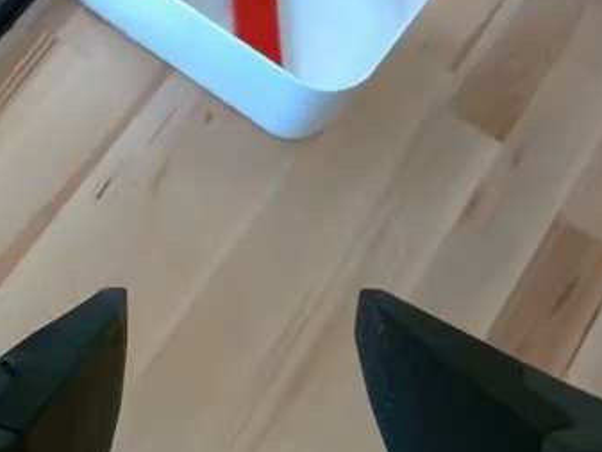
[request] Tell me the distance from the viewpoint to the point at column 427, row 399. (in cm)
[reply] 8.6 centimeters.
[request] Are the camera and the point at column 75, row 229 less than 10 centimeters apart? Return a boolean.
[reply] False
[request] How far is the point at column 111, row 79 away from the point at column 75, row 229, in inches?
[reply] 3.6 inches.
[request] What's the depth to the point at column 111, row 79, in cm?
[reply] 32.0 centimeters.
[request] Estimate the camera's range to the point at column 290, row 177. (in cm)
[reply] 32.5 centimeters.
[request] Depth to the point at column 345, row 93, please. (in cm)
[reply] 26.5 centimeters.
